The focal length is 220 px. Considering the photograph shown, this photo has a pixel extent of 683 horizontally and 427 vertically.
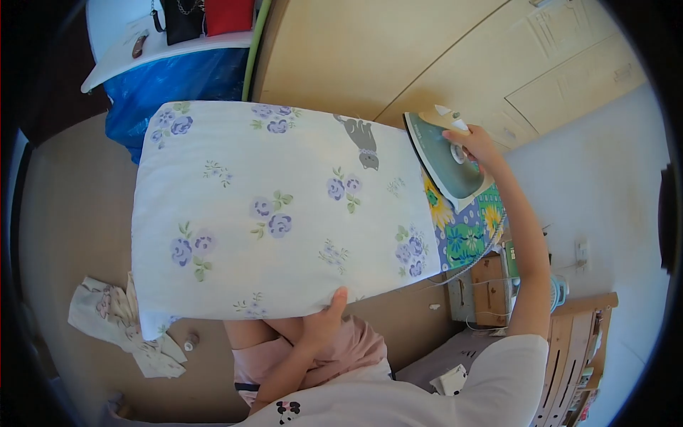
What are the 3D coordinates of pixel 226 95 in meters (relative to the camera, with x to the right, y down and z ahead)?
(-0.330, -0.352, 0.492)

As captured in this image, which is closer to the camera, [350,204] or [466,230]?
[350,204]

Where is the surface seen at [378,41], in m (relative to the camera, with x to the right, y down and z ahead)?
(0.075, -0.357, 0.329)

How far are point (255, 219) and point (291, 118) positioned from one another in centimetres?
16.7

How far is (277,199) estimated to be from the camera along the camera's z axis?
27.9 centimetres

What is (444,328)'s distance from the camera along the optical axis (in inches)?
38.56

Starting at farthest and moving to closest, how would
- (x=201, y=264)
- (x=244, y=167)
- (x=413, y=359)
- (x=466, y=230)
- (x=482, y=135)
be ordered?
(x=413, y=359) → (x=466, y=230) → (x=482, y=135) → (x=244, y=167) → (x=201, y=264)

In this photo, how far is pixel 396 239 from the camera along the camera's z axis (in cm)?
35.8

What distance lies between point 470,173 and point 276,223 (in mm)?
368

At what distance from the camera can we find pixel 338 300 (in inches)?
11.42

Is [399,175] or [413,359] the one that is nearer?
[399,175]

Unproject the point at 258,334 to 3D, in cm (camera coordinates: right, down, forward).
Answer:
(-16.1, 22.6, 36.1)

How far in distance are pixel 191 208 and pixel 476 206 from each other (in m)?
0.589

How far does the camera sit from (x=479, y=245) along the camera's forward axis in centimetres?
45.5

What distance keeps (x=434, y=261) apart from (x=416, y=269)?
0.161ft

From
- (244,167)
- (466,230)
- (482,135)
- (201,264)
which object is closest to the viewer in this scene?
(201,264)

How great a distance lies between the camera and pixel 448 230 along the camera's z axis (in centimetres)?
42.0

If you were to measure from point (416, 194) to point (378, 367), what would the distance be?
0.394m

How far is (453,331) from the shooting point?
36.94 inches

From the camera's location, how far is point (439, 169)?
15.85 inches

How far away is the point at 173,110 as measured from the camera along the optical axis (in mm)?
221

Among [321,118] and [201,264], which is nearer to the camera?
[201,264]

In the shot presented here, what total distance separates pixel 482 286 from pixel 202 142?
1.085 meters
